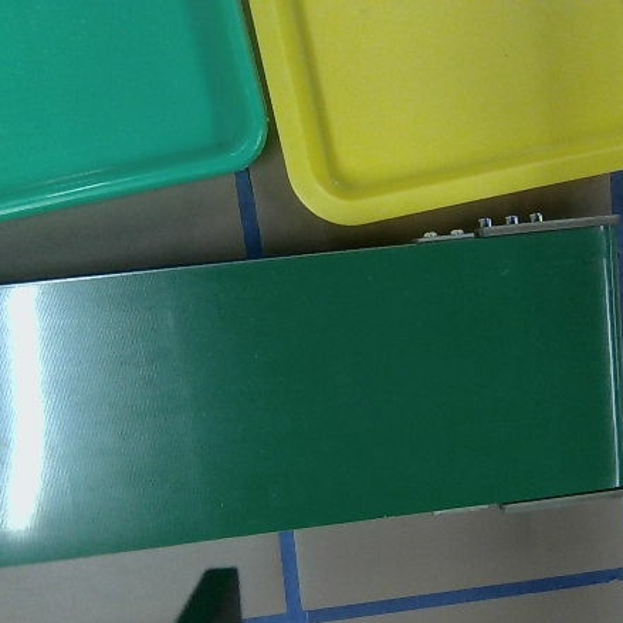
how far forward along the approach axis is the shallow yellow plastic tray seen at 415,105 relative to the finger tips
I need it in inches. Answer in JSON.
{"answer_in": 10.5}

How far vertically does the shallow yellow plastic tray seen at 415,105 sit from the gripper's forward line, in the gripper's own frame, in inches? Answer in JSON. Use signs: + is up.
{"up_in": 6.9}

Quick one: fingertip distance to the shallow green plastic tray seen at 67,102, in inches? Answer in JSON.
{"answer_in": 14.3}

